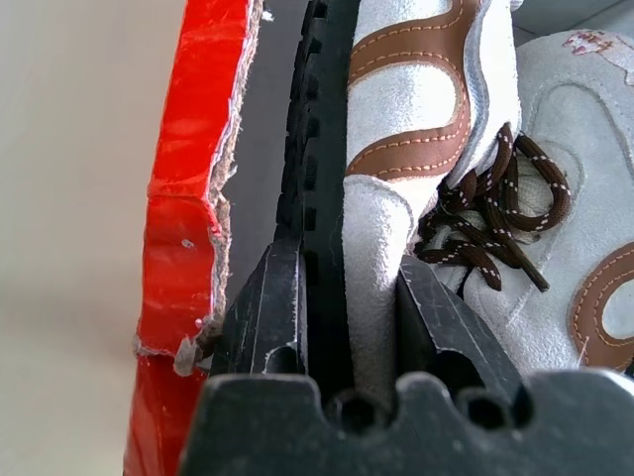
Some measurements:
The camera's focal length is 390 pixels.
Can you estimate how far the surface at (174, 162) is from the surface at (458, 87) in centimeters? 6.6 cm
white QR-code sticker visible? Nope
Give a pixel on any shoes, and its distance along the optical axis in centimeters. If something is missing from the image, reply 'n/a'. (416, 150), 8.5 cm
